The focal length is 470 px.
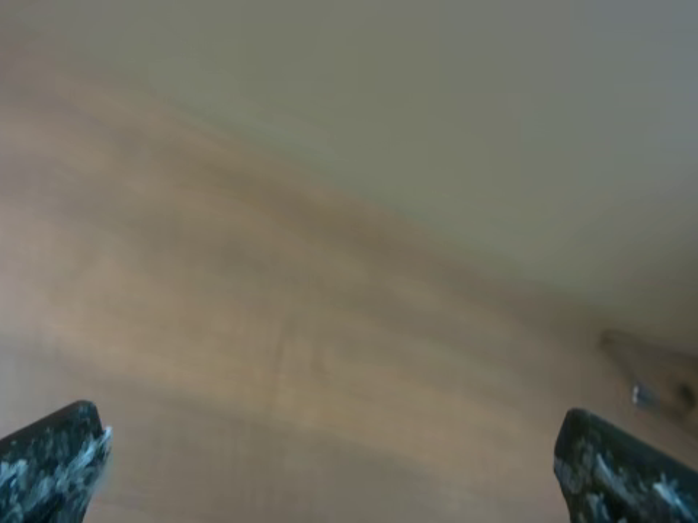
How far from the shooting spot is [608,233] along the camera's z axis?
72.4 centimetres

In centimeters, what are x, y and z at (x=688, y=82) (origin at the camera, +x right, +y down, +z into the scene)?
(41.8, -22.1, 58.8)

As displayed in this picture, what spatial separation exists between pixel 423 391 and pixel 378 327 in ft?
0.243

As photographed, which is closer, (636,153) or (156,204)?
(156,204)

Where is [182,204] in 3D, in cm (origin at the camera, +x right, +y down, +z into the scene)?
(-16.1, -5.5, 45.0)

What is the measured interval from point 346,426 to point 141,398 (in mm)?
150

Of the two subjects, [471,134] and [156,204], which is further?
[471,134]

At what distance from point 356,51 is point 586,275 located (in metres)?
0.511

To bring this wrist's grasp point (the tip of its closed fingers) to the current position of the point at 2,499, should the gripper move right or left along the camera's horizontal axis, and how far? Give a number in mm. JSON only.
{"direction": "left", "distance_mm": 46}

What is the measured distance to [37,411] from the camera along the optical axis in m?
0.256

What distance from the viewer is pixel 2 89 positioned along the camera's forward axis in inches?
17.14

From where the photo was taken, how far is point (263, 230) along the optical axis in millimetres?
484

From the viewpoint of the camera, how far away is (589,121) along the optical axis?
615 millimetres

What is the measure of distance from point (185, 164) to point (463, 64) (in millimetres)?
347

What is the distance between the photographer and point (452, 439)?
40.5cm

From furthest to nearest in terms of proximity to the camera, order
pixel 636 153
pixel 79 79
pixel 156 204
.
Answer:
1. pixel 636 153
2. pixel 79 79
3. pixel 156 204

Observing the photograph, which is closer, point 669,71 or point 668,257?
point 669,71

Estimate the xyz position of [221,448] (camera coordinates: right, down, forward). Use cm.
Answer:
(-8.1, 11.9, 29.6)

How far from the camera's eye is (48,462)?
0.075 m

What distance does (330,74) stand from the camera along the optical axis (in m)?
0.575

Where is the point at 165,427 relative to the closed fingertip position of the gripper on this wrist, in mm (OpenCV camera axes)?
(-110, 69, 192)

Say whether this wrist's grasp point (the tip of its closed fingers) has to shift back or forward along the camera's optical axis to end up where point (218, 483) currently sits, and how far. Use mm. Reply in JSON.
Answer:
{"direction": "forward", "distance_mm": 184}

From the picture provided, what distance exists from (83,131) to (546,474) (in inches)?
21.50

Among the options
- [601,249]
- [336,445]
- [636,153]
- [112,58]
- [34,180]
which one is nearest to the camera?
[336,445]

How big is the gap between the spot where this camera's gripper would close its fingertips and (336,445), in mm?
266

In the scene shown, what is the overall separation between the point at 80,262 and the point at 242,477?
195 millimetres

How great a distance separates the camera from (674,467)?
0.070 m
